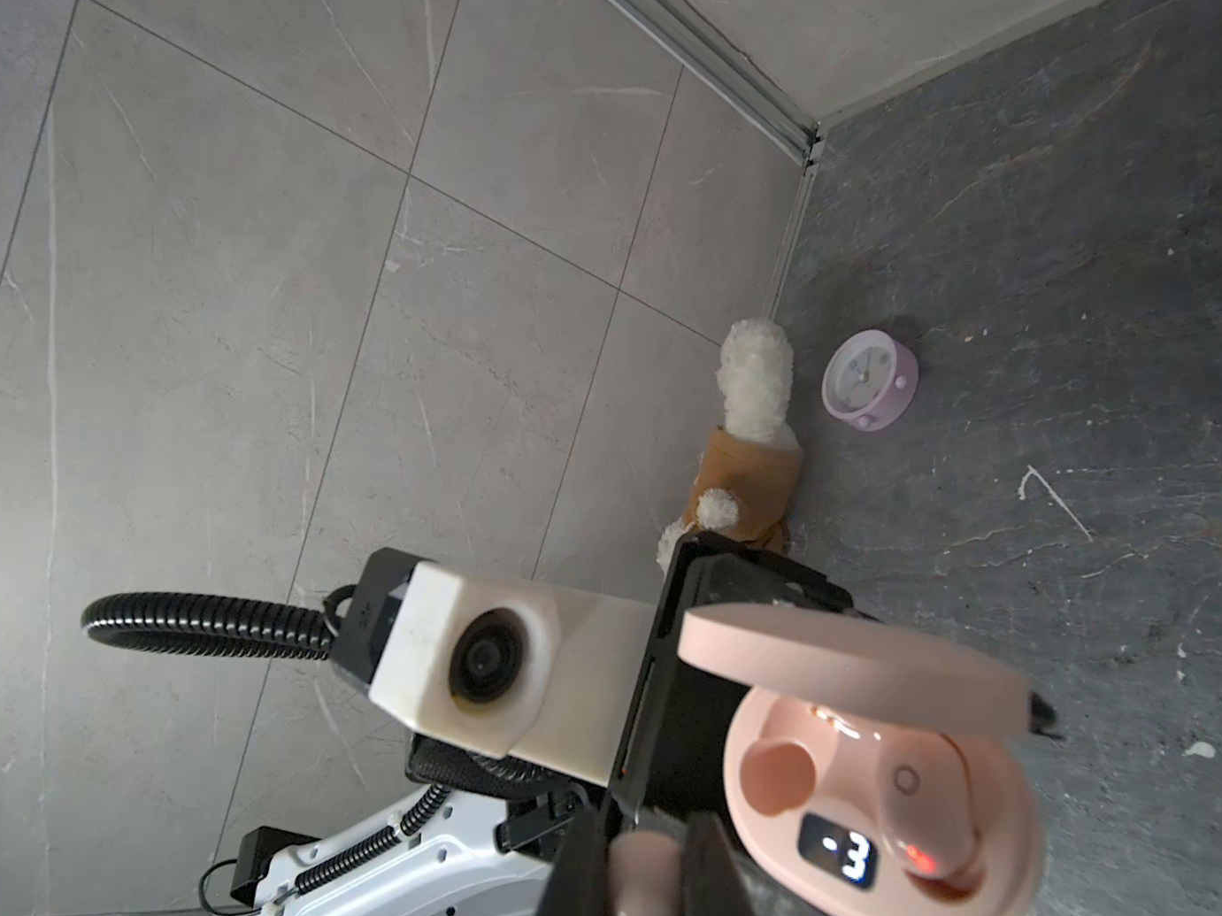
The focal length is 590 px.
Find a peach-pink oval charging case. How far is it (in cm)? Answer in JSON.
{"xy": [849, 680], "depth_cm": 8.4}
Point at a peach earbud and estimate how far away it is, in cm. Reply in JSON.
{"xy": [926, 823], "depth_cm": 9.6}
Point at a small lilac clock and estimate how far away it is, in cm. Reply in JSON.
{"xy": [872, 365], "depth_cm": 56.7}
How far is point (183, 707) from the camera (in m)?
0.57
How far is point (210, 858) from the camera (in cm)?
59.7
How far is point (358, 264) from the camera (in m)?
0.58
